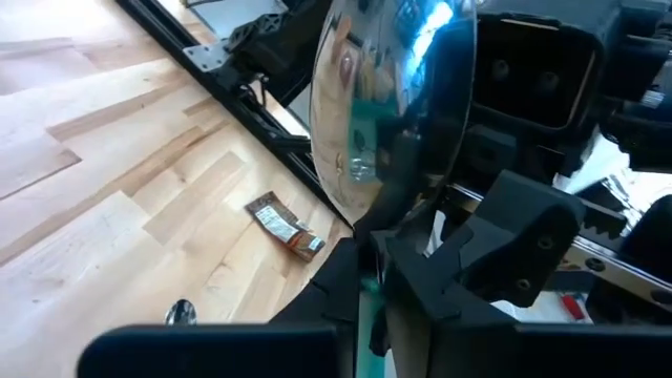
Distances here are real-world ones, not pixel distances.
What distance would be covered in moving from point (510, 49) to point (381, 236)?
82mm

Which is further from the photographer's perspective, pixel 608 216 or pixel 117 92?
pixel 117 92

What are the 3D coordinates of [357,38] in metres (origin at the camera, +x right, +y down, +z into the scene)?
(0.006, -0.047, 0.103)

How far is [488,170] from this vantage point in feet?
0.476

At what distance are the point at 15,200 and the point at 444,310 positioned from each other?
36.3cm

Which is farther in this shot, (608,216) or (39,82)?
(39,82)

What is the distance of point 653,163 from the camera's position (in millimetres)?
164

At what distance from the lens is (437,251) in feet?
0.383

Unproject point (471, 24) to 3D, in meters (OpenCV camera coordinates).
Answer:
(0.038, -0.048, 0.096)

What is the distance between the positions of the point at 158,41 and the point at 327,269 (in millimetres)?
621

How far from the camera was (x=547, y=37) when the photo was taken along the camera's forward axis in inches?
4.35

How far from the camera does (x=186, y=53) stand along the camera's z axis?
561mm

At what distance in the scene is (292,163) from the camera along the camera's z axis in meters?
0.628

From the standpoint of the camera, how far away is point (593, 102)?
121mm

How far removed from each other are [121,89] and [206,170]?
0.481 ft

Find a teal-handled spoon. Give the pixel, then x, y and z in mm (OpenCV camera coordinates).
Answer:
(389, 95), at (15, -29, 102)

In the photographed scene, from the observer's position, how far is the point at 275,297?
43.0 cm

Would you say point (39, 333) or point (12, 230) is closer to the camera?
point (39, 333)
